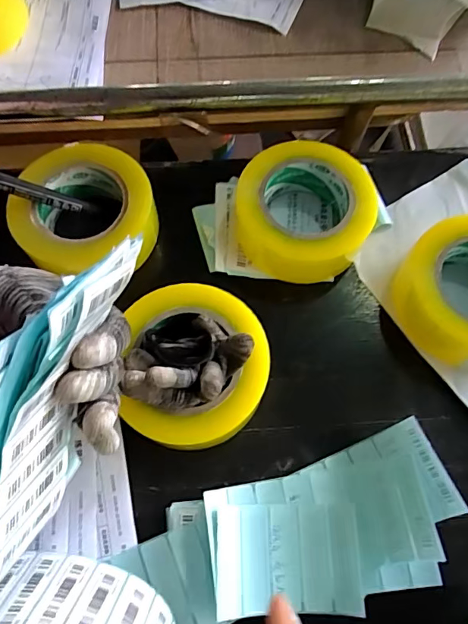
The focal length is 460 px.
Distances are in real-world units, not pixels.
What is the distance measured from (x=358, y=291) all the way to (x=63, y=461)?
27.6cm

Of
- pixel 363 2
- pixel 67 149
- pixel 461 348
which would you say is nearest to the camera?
pixel 461 348

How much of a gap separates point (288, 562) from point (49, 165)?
1.247ft

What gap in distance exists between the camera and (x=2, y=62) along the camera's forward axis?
45.2 centimetres

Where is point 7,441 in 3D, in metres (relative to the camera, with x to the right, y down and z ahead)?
(-0.102, 0.058, 0.210)

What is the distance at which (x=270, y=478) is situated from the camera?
1.193 ft

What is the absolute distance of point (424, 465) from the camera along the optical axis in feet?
1.12

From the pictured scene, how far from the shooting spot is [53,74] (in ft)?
1.48

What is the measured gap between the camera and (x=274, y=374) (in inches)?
15.60

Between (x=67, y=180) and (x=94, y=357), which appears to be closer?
(x=94, y=357)

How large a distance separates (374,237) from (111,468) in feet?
1.01

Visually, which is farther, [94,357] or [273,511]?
[273,511]

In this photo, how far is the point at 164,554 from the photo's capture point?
0.34m

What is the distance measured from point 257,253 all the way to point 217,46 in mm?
231

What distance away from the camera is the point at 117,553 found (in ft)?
1.11

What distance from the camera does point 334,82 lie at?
0.41 m

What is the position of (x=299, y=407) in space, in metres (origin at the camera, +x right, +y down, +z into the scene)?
(0.055, 0.079, 0.386)

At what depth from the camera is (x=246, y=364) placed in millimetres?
352

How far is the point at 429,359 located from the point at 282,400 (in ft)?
0.43

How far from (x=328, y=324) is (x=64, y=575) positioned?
270 mm

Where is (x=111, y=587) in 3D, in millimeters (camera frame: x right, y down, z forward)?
(-78, 176, 300)

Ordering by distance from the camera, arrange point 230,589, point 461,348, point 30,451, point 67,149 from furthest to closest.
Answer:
point 67,149 > point 461,348 > point 230,589 > point 30,451
